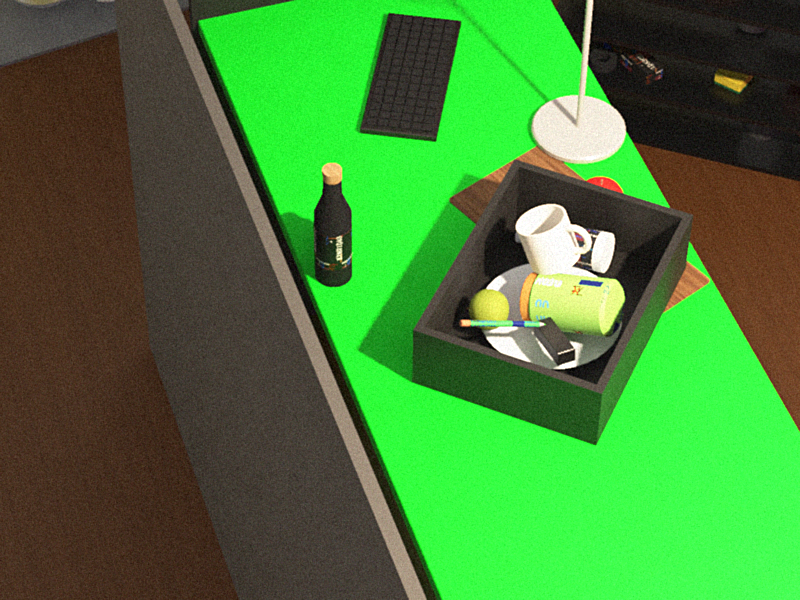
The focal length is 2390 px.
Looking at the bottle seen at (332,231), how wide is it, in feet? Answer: 0.2
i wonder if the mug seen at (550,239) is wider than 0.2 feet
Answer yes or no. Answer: yes
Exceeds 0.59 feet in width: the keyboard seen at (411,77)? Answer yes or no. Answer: no
